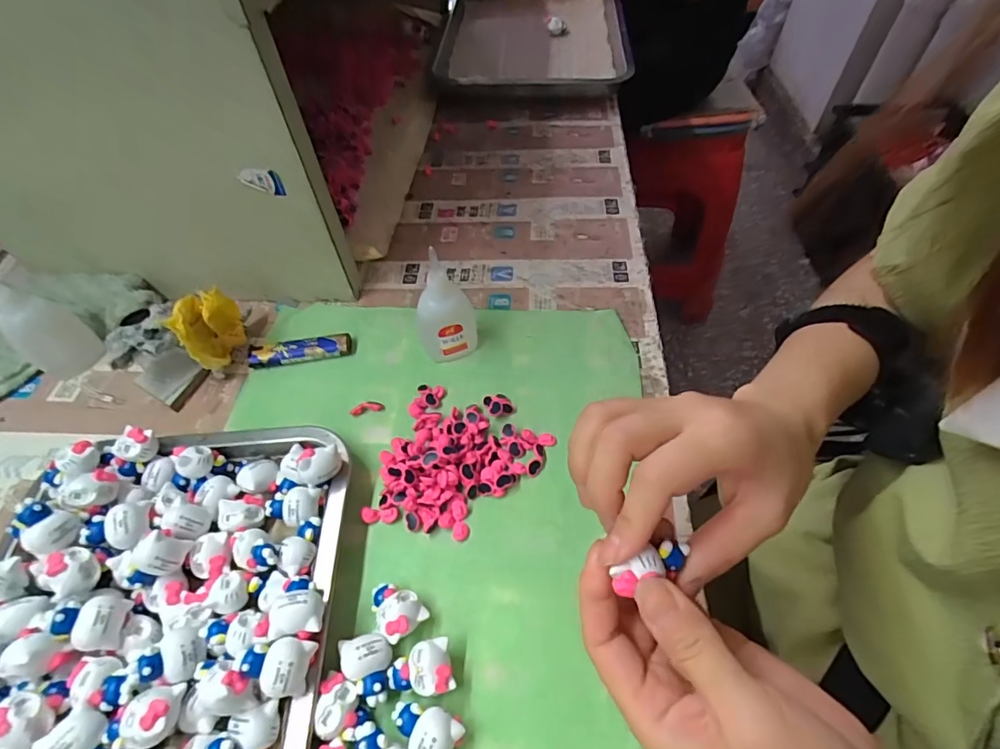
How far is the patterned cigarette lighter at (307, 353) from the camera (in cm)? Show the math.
Edges: (246, 359), (353, 344)
Actual size ~ 8.6 cm
Size in pixels = sqrt((353 - 246)**2 + (359 - 344)**2) = 108 px
Focal length ~ 490 px
Distance from the camera = focal length * actual size / size in pixels = 490 * 8.6 / 108 = 39.0 cm
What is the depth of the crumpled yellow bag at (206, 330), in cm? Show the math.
Edges: (177, 299), (230, 365)
Actual size ~ 6.4 cm
Size in pixels = sqrt((230 - 177)**2 + (365 - 299)**2) = 85 px
Distance from the camera = focal length * actual size / size in pixels = 490 * 6.4 / 85 = 36.9 cm
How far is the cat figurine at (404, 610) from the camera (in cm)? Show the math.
Edges: (378, 586), (411, 632)
Actual size ~ 3.2 cm
Size in pixels = sqrt((411 - 378)**2 + (632 - 586)**2) = 57 px
Distance from the camera = focal length * actual size / size in pixels = 490 * 3.2 / 57 = 27.5 cm
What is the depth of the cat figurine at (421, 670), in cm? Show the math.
Edges: (387, 671), (453, 671)
Actual size ~ 3.5 cm
Size in pixels = 453 - 387 = 66 px
Distance from the camera = focal length * actual size / size in pixels = 490 * 3.5 / 66 = 26.0 cm
